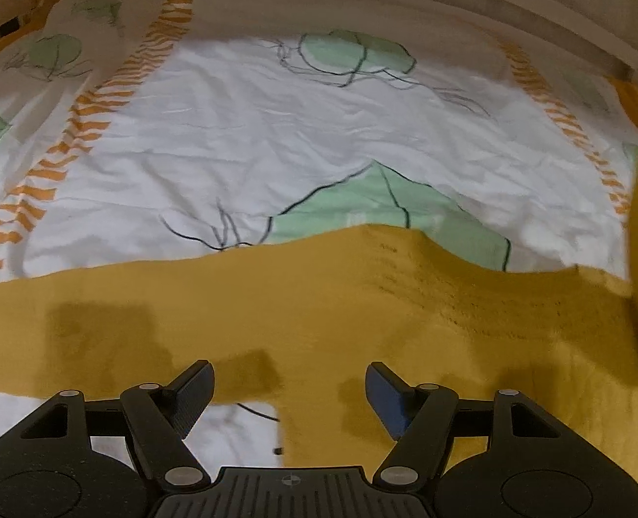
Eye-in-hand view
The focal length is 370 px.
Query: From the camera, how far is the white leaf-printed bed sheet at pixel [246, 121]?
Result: approx. 0.450 m
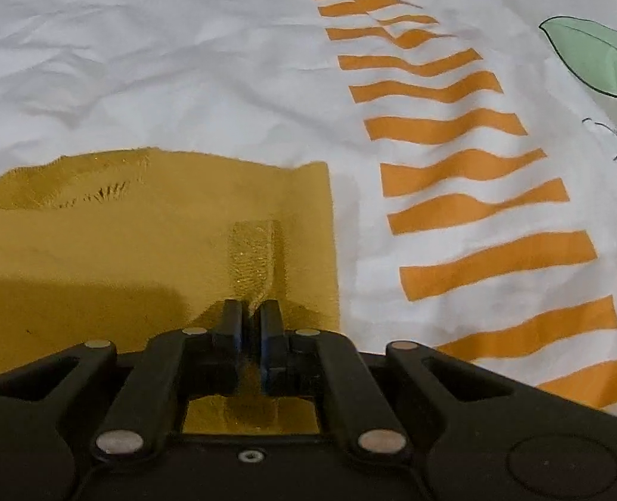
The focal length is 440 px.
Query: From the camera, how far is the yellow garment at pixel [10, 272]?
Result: approx. 0.151 m
